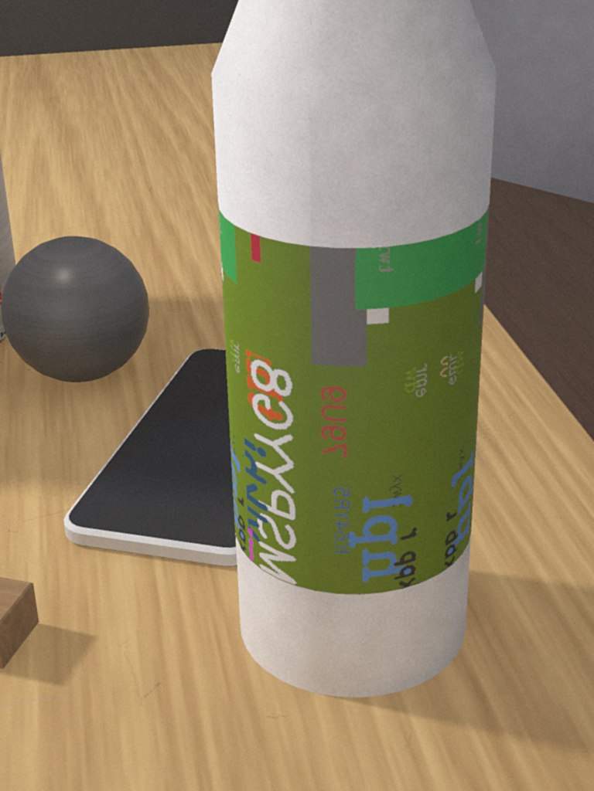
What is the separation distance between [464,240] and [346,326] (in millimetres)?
39

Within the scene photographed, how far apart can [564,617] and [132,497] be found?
0.167 m

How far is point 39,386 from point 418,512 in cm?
26.8

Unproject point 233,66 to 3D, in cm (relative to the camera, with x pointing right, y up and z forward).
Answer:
(-1.6, 8.4, 31.9)

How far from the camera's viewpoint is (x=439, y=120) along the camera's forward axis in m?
0.310

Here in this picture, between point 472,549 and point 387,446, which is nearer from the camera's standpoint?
point 387,446

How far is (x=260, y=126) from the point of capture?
1.030 feet

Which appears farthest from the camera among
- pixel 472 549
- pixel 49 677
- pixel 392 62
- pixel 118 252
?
pixel 118 252

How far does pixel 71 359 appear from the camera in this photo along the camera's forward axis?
21.67 inches

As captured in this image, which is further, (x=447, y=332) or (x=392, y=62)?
(x=447, y=332)

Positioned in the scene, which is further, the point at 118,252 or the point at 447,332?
the point at 118,252

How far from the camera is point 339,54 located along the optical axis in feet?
0.991

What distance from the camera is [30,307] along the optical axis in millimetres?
543

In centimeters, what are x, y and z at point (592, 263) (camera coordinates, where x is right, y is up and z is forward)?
(58.9, 26.3, 250.4)

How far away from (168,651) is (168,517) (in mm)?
67

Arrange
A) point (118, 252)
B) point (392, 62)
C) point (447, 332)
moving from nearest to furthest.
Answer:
point (392, 62), point (447, 332), point (118, 252)

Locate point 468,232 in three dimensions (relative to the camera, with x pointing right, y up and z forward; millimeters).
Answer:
(45, 43, 333)

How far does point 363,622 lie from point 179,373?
0.724ft

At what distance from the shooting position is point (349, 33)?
301mm

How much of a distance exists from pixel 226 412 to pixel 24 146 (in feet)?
1.478

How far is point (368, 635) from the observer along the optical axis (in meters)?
0.380

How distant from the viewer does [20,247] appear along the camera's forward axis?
73.4cm

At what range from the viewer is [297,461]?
0.355 m
